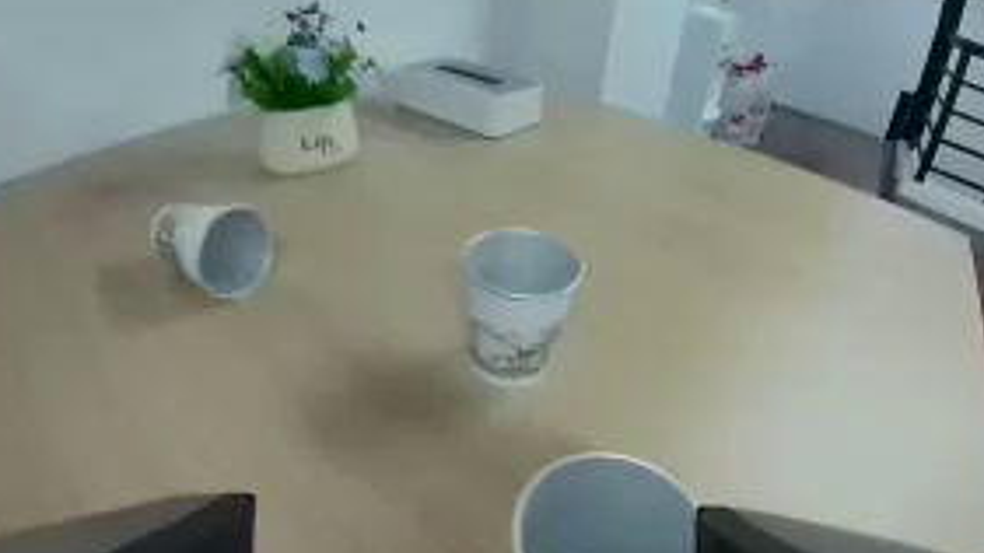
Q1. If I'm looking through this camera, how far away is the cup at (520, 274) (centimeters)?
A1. ~35.3 centimeters

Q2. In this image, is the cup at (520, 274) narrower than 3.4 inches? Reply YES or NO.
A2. YES

